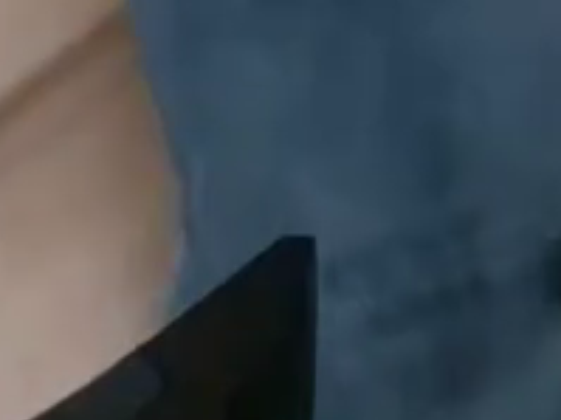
Q: Quick one: how much further out is the spot at pixel (85, 133) than the spot at pixel (300, 71)? A rough figure will do.
A: 20 mm.
Q: What is the depth value of the spot at pixel (342, 328)? A rough figure will do.
A: 141 mm.
Q: How far off is the grey hat near (444, 116) from whoever took this picture? A rough figure will do.
A: 136 mm.
Q: What's the spatial distance between the spot at pixel (342, 328) and the spot at pixel (52, 114)? A rough figure will do.
A: 58 mm.
Q: The spot at pixel (201, 12) closer than the spot at pixel (52, 114)? True or false?
A: True.
Q: Could you estimate how far the spot at pixel (272, 114) is from the camera? A rough figure will do.
A: 134 mm.
Q: The spot at pixel (483, 412) closer than 100 mm to the lens? True or false?
A: False.
